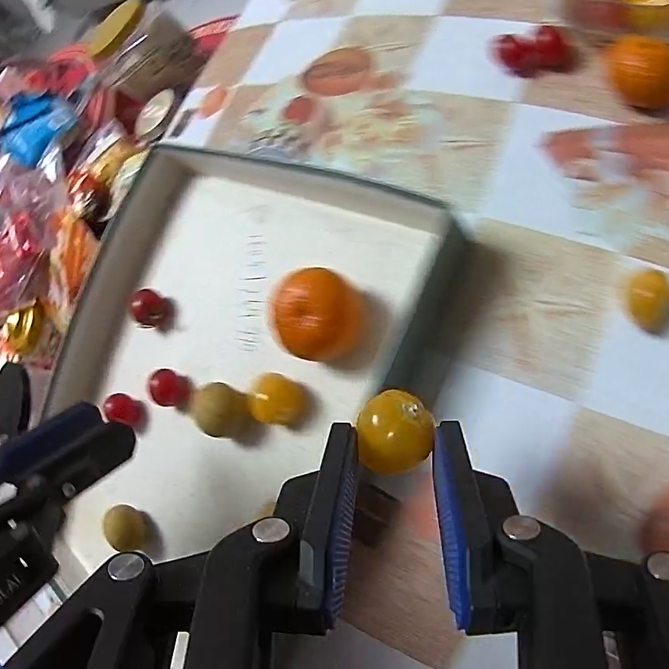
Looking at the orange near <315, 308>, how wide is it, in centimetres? 3.8
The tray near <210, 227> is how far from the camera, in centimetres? 26.5
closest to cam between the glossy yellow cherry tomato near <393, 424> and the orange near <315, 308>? glossy yellow cherry tomato
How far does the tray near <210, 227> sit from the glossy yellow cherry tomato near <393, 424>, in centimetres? 19.8
